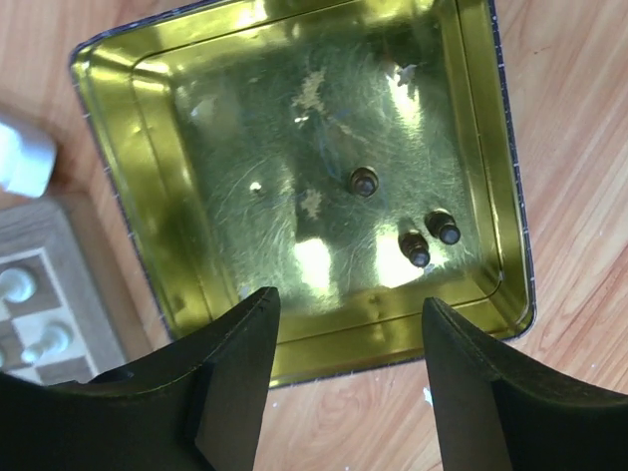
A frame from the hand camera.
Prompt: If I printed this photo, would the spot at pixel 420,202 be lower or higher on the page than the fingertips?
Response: The spot at pixel 420,202 is higher in the photo.

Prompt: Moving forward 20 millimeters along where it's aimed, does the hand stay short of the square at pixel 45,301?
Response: Yes.

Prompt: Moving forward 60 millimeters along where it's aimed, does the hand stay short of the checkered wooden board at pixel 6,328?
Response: No.

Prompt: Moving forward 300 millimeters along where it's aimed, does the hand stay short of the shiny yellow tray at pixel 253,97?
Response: No.

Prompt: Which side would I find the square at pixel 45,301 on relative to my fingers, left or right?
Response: That's left.

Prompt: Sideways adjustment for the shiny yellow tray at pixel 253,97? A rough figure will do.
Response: Approximately 5 centimeters to the left.

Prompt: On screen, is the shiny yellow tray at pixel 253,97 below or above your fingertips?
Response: The shiny yellow tray at pixel 253,97 appears above the fingertips in the image.

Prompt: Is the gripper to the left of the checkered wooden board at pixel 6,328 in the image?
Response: No.

